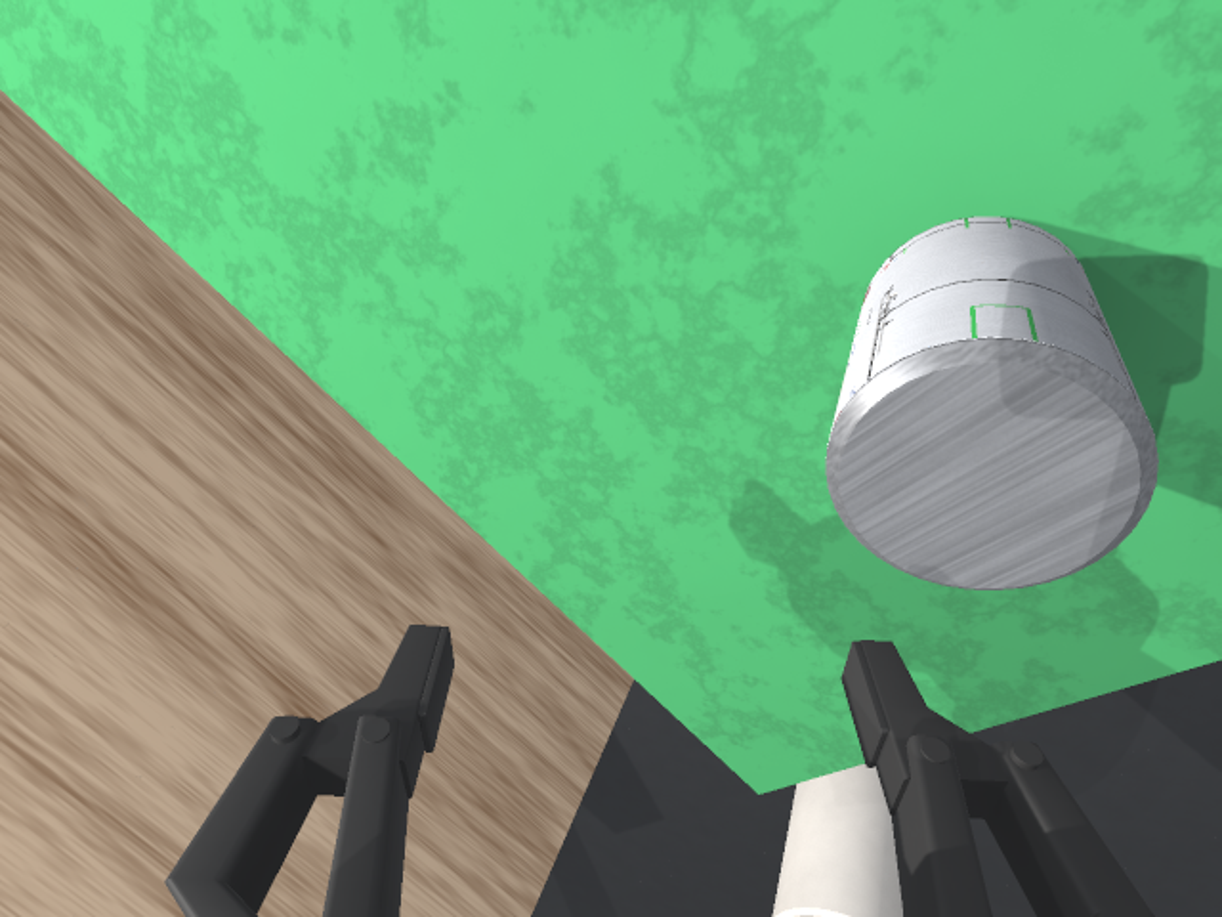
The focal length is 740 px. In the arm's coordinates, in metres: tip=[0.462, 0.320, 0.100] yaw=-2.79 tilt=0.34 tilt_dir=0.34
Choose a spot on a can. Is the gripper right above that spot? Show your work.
Can: pixel (988, 413)
Going straight down, the gripper lands at: (795, 311)
Gap right in the image ≈ 0.057 m
Gap up in the image ≈ 0.028 m (as if seen from straight overhead; perspective puts the point's pixel below the landing spot)
Image right, in the arm's axes = (cos(yaw), sin(yaw)) = (cos(-2.79), sin(-2.79)) = (-0.939, -0.344)
Image up, in the arm's axes = (-sin(yaw), cos(yaw)) = (0.344, -0.939)
Move = gap right * image right + gap up * image up = 0.057 * (-0.939, -0.344) + 0.028 * (0.344, -0.939) = (-0.044, -0.046) m
Goal = tip + move = (0.462, 0.320) + (-0.044, -0.046) = (0.418, 0.274) m
Distance to move = sqrt((-0.044)^2 + (-0.046)^2) = 0.064 m
Lined up (within 0.02 m)? 0.064 >= 0.02, so no
